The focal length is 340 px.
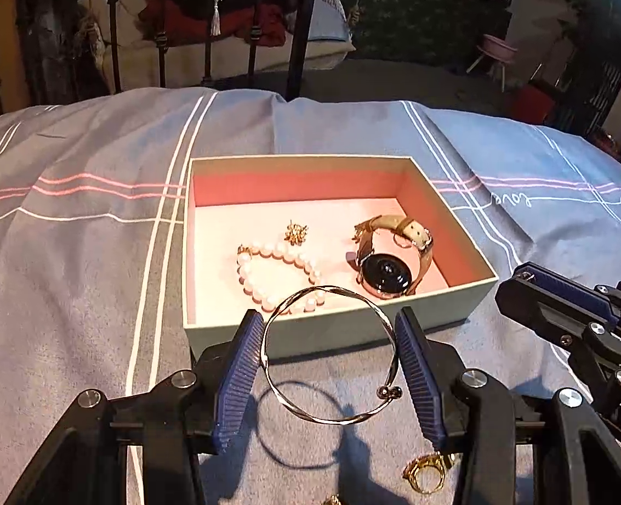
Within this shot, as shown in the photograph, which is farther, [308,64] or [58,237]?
[308,64]

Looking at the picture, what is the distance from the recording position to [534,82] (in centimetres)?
162.6

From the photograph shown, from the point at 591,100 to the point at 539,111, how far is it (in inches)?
37.41

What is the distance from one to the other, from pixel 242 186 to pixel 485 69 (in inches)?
125.15

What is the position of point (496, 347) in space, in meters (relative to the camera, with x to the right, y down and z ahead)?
(0.137, 0.073, 0.217)

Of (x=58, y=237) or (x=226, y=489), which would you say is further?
(x=58, y=237)

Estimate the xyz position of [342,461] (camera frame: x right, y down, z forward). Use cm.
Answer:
(1.6, 11.5, 15.8)

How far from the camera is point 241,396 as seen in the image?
0.090 m

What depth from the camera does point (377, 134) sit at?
402 millimetres

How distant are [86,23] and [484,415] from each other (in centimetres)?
138.6

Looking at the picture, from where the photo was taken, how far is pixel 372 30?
2.024 meters

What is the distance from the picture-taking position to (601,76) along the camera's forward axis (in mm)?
1625

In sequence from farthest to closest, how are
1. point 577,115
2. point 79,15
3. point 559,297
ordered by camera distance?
point 577,115 → point 79,15 → point 559,297

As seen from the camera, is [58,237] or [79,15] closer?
[58,237]

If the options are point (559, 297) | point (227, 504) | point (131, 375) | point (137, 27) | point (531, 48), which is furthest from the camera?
point (531, 48)

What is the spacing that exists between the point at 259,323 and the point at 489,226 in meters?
0.291

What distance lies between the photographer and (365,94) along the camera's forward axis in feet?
5.680

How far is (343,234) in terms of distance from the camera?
0.940ft

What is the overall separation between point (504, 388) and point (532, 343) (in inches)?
7.44

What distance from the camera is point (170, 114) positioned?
34.6 cm

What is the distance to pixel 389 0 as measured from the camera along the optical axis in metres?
1.874

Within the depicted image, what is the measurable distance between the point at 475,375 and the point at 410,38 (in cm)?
277.3

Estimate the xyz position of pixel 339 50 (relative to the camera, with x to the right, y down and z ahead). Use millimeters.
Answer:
(114, -856, 1246)
